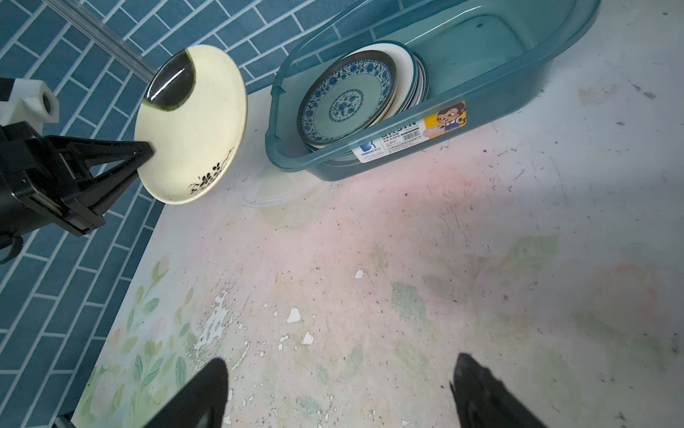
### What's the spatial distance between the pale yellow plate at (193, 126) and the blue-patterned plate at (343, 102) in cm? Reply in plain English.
I'd say 20.2 cm.

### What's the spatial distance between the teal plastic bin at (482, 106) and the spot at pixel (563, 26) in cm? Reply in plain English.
I'd say 7.7 cm.

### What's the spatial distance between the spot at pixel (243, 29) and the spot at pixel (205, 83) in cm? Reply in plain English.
I'd say 34.4 cm.

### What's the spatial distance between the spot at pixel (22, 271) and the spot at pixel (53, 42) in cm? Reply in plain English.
I'd say 43.8 cm.

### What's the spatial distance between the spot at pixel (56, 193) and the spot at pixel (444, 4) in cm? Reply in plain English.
I'd say 55.7 cm.

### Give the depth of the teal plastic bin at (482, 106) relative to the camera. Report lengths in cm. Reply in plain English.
About 27.9 cm from the camera.

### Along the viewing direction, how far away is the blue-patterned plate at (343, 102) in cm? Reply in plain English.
Depth: 38.4 cm.

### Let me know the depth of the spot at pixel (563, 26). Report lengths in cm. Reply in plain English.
It's 22.4 cm away.

